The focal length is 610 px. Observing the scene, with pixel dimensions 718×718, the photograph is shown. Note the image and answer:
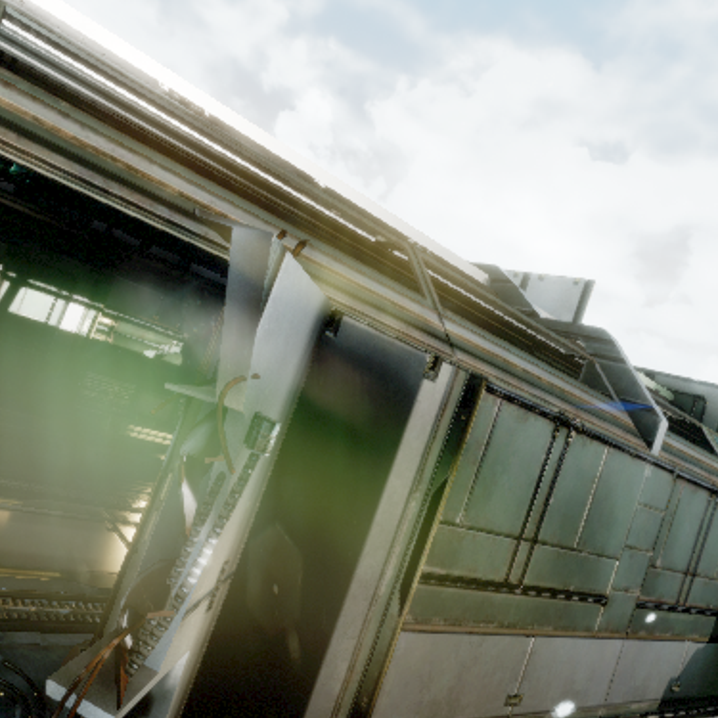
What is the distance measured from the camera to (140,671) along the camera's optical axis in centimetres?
259

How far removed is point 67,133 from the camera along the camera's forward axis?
279 centimetres

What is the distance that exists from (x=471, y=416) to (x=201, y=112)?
3.72 m

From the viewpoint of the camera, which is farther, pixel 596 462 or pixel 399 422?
pixel 596 462

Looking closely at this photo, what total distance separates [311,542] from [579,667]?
3.83m

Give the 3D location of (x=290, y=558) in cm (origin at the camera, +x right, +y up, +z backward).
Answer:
(-45, -121, -384)

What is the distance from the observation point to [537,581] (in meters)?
5.54

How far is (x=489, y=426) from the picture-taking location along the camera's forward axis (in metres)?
4.65

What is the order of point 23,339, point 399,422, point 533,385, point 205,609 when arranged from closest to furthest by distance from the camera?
point 205,609, point 399,422, point 533,385, point 23,339

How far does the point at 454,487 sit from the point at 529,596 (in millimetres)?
1624

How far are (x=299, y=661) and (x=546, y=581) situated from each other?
8.24ft

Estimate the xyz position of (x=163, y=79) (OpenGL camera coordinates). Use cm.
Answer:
(-189, 269, -551)

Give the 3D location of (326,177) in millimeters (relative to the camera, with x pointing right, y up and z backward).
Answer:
(-408, 2144, -7018)

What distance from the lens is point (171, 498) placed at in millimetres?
3383

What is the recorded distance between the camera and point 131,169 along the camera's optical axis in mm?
3020

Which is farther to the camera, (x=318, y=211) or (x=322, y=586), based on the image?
(x=318, y=211)

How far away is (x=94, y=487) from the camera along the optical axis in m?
8.81

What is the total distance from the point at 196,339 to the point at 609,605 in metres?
8.69

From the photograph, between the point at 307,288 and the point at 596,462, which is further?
the point at 596,462

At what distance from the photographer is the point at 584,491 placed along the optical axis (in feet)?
19.0

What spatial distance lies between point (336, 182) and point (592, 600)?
16.6 feet

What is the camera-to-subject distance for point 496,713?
554 centimetres

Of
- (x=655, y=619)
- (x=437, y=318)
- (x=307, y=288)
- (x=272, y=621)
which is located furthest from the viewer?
(x=655, y=619)
